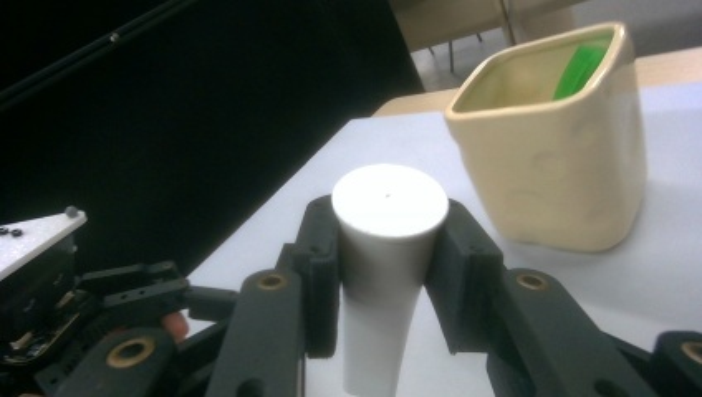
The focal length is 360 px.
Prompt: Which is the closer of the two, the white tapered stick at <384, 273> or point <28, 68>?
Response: The white tapered stick at <384, 273>

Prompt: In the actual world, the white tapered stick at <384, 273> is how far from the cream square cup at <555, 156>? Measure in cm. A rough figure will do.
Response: 14 cm

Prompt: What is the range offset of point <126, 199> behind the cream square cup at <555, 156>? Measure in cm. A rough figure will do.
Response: 86 cm

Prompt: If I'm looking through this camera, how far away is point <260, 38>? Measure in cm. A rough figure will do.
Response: 126 cm

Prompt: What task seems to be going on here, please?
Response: The gripper seems to be picking up or moving a white cylindrical object, though where it will go isn't clear.

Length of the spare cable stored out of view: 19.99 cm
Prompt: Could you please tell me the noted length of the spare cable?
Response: The spare cable's noted length is 19.99 cm.

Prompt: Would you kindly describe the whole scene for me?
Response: A dark mechanical gripper is closed around a smooth white cylindrical object over a pale tabletop. A cream, rounded-square container with something green inside stands to the right. A large black area fills the upper left, and part of a fingertip shows near the gripper at the lower left.

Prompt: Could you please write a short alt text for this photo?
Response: A dark gripper holds an object upright above a pale surface, with a container nearby.

